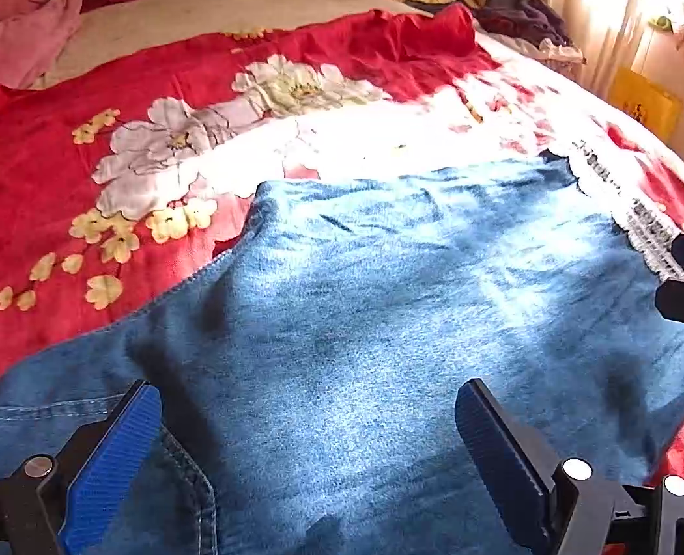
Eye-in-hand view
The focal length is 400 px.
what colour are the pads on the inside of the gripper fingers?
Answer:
the pads on the gripper fingers are blue.
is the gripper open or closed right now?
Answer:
the gripper is open, with its two fingers spread wide apart.
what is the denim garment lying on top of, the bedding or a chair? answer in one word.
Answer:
bedding
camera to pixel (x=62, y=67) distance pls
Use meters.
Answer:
Approximately 0.550m.
